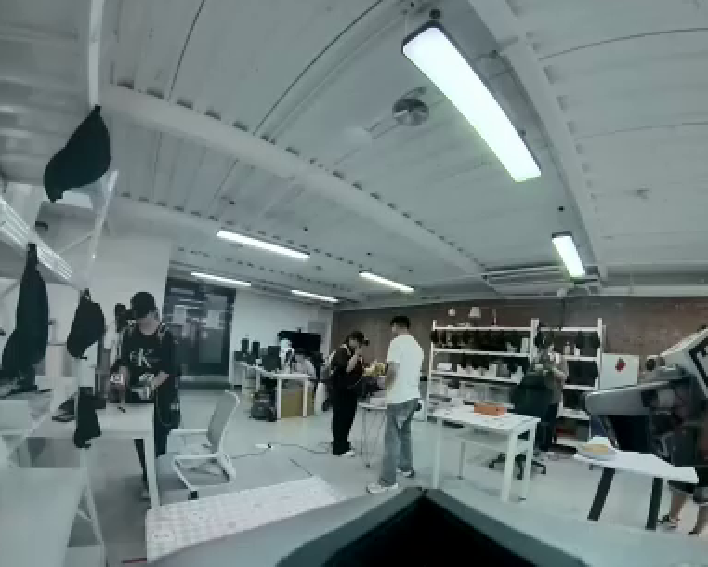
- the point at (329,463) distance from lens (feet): 8.4
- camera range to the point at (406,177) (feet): 8.5
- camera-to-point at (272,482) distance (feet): 6.8
